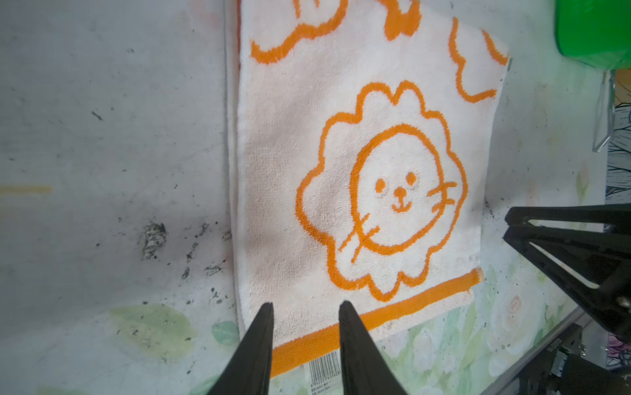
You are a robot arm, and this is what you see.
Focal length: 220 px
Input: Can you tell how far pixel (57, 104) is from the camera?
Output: Estimated at 97 millimeters.
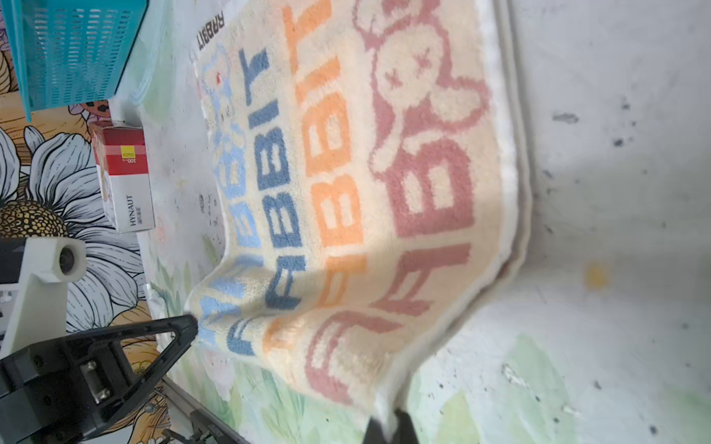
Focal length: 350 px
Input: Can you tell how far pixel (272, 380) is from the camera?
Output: Estimated at 307 millimeters.
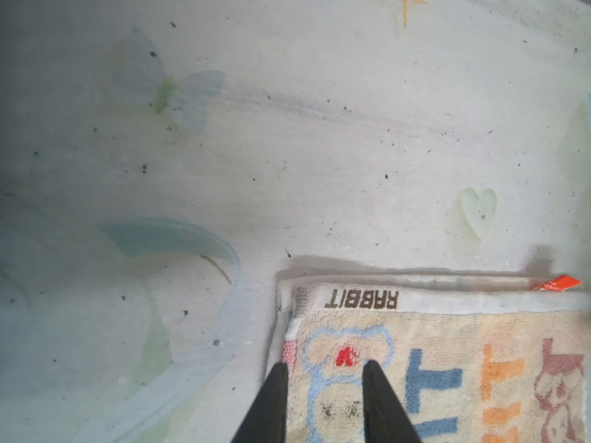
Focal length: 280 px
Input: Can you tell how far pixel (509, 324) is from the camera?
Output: Estimated at 186 millimeters.
